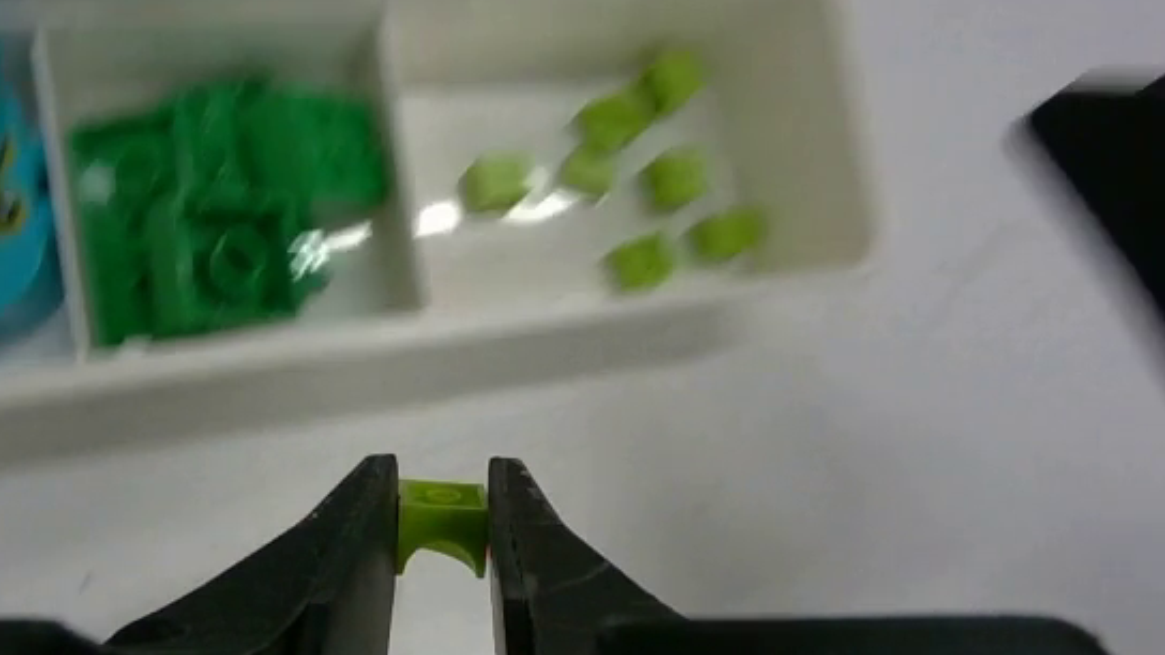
What horizontal direction, left or right, takes the dark green bricks to the white tray at x=444, y=347 in this picture?
Right.
To reach the white tray at x=444, y=347, which vertical direction in the picture must the dark green bricks travel?
Down.
Is the width of one of the dark green bricks shorter than 2 centimeters?
No.
